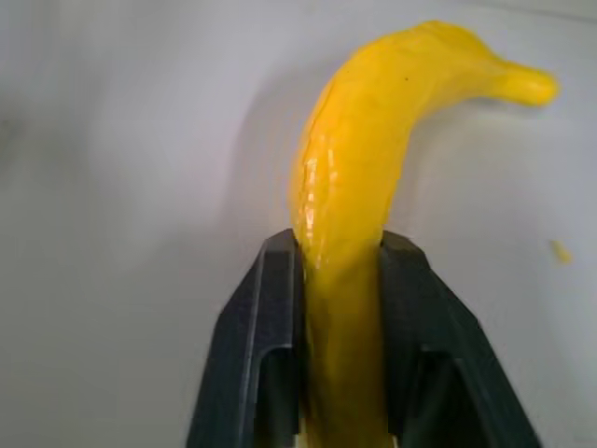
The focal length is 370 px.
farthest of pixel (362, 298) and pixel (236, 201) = pixel (236, 201)
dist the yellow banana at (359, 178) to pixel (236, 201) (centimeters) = 4.4
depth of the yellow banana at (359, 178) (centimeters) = 8.0
